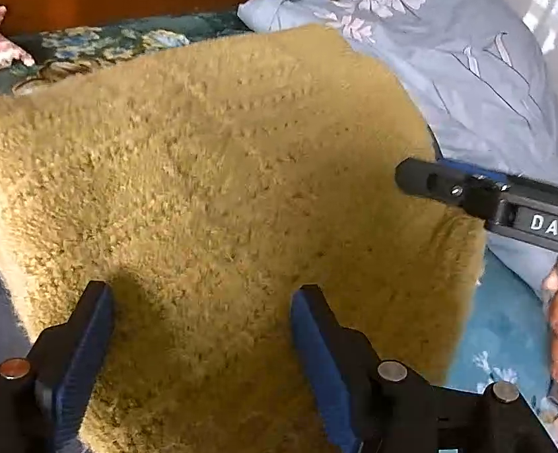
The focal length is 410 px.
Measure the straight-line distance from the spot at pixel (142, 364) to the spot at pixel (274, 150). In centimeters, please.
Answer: 11.0 centimeters
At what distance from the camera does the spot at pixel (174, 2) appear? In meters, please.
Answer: 0.648 meters
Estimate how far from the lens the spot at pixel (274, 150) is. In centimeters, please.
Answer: 17.9 centimeters
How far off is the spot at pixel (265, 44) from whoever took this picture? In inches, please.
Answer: 9.3 inches
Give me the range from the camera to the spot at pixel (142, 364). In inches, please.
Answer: 4.1 inches
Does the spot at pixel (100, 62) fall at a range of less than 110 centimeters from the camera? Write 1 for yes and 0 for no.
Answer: 1
